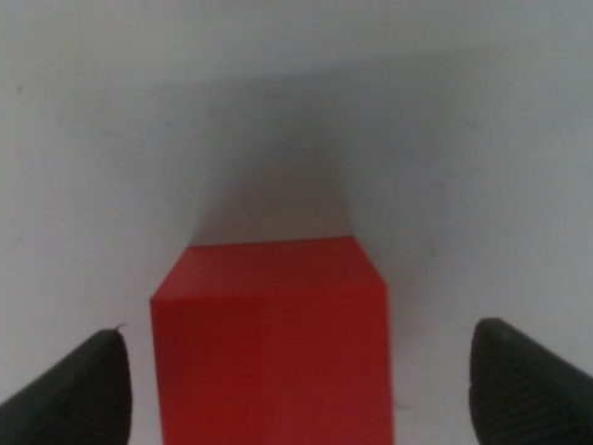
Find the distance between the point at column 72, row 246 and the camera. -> 6.6 in.
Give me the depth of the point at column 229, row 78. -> 6.5 in.
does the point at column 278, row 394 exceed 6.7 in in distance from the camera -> No.
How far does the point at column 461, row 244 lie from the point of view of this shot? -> 6.9 in.
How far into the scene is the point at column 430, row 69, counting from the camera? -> 6.6 in.
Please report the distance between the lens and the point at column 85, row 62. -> 6.4 in.
